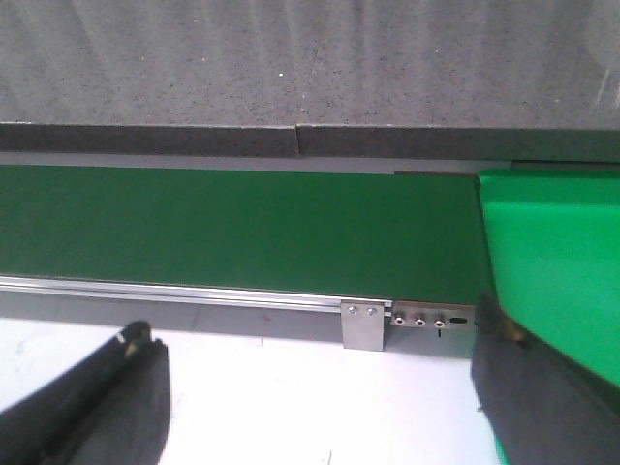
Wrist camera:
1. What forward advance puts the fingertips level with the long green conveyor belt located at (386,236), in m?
approximately 0.278 m
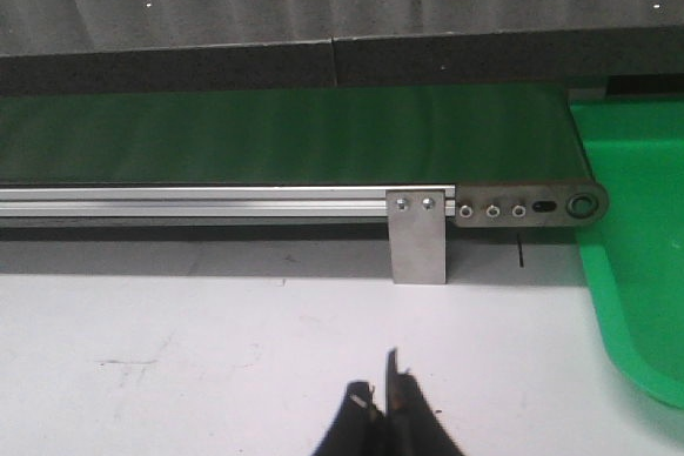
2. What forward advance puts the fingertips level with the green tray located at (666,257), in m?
approximately 0.245 m
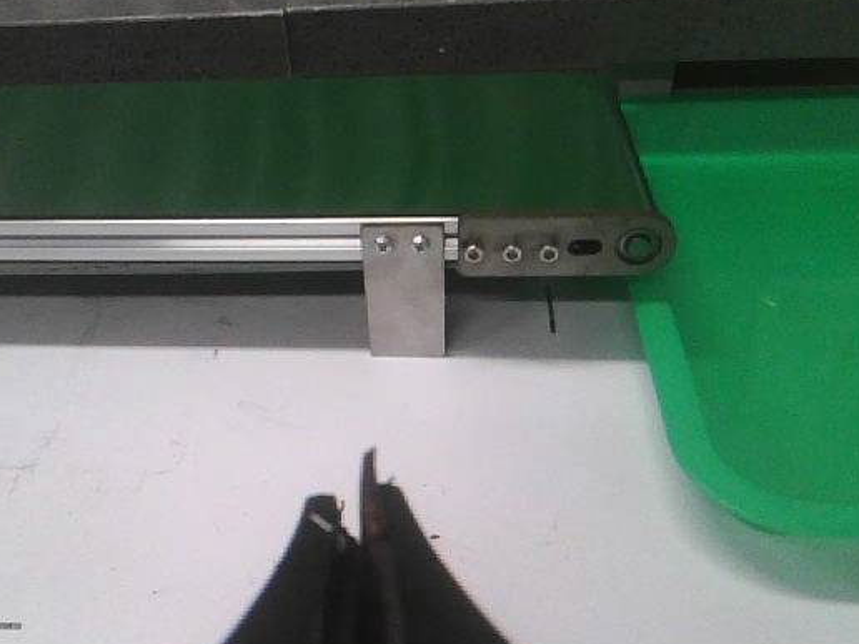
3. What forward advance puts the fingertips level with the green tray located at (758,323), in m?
approximately 0.242 m
